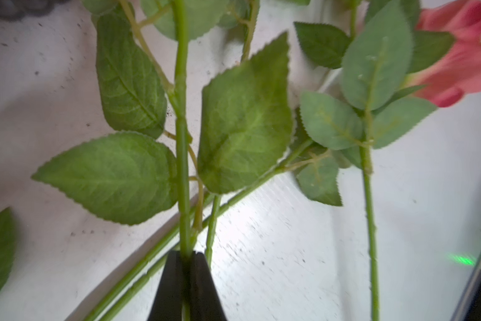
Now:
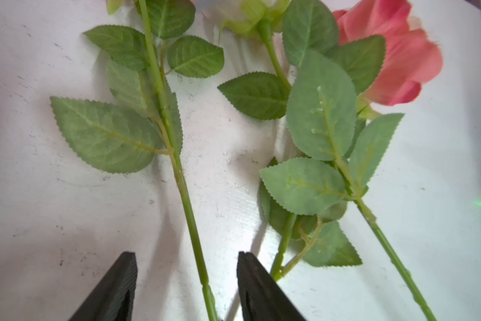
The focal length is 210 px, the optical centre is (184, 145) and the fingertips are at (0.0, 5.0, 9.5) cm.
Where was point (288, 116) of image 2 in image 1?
[346, 56]
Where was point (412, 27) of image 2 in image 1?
out of view
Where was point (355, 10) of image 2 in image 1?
[442, 9]
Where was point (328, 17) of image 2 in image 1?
[416, 3]
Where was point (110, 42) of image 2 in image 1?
out of view
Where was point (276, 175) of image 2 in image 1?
[312, 100]
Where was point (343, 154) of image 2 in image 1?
[373, 109]
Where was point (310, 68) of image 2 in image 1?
[386, 17]
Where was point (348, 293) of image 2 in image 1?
[317, 229]
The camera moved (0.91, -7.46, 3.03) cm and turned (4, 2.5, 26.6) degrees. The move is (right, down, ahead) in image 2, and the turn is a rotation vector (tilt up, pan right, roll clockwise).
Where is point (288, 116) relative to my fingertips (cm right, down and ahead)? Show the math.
Same point in image 1: (346, 56)
Lens distortion: small
Corrected for the turn = (346, 56) rotated by (-4, -2.5, -26.6) degrees = (277, 18)
Disparity in y = 18 - 116 = -98 px
Pixels from centre = 18 - 145 = -127 px
Depth = (focal length * move down - pixels from centre * move ahead) / disparity = (210 * (-7.46) - (-127) * 3.03) / (-98) = (-1566.6 - (-384.81)) / (-98) = -1181.79 / (-98) = 12.1 cm
Right of the camera = (x - centre x) * depth / focal length = (288 - 184) * 12.1 / 210 = 6.0 cm
Down from the camera = (y - centre y) * depth / focal length = (116 - 145) * 12.1 / 210 = -1.7 cm
Offset = (right, down, depth) - fingertips = (6.0, -1.7, 12.1) - (0.0, 5.0, 9.5) = (6.0, -6.7, 2.6) cm
Is that point where the fingertips would close? no
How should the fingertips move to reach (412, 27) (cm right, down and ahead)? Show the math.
Same point in image 1: out of view, so can't triangulate
Depth by eye ~ 14.2 cm
Right of the camera ~ 15.5 cm
Down from the camera ~ -7.6 cm
Offset = (right, down, depth) - fingertips = (15.5, -7.6, 14.2) - (0.0, 5.0, 9.5) = (15.5, -12.6, 4.7) cm
Is that point where the fingertips would close? no
